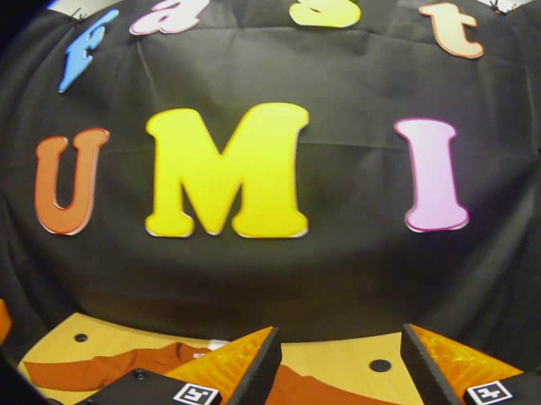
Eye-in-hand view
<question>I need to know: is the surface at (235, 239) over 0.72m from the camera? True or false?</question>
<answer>false</answer>
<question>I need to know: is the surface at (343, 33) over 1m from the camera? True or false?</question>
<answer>false</answer>
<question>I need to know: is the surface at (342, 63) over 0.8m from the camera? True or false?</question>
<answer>false</answer>
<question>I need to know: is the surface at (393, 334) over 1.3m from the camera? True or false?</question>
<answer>false</answer>
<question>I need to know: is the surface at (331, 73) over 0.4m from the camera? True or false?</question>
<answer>true</answer>
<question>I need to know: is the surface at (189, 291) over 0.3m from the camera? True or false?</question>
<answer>true</answer>
